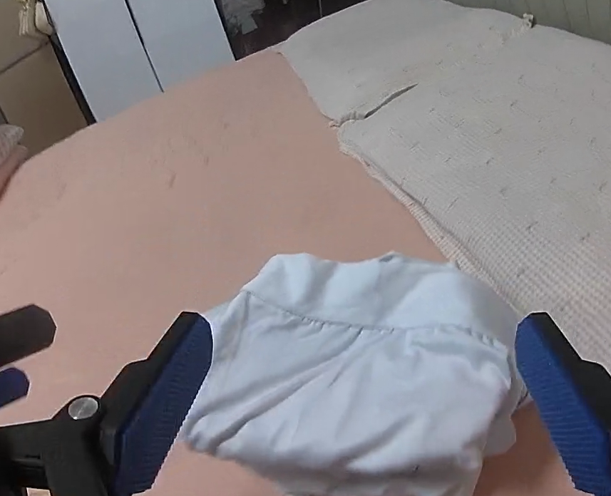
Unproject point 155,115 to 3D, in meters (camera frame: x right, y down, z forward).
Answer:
(-0.419, -0.349, 1.140)

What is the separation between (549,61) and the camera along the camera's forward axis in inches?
20.78

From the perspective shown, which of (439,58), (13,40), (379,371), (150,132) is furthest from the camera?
(13,40)

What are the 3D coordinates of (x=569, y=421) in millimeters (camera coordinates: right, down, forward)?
(51, 37, 74)

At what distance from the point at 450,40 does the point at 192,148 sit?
0.548m

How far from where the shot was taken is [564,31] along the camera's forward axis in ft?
1.865

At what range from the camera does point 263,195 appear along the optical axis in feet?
2.165

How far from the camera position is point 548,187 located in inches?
15.49

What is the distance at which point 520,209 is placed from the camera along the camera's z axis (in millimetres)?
397

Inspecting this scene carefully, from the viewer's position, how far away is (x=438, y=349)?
211 millimetres

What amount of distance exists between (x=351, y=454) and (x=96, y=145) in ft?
3.851

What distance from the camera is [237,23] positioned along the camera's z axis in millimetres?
1764

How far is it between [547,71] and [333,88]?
411 mm

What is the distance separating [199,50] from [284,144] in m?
1.286

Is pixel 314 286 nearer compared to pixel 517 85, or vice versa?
pixel 314 286

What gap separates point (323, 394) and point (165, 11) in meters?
1.876

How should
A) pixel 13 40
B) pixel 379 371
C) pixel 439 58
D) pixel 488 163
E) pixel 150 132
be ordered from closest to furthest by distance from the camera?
1. pixel 379 371
2. pixel 488 163
3. pixel 439 58
4. pixel 150 132
5. pixel 13 40

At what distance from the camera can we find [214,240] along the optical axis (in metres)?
0.618

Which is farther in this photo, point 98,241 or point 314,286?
point 98,241

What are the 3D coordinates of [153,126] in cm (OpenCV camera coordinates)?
(-40.0, -30.2, 108.0)

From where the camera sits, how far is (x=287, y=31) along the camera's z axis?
183.6 cm

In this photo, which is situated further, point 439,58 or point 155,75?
point 155,75

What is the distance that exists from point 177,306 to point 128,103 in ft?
5.371
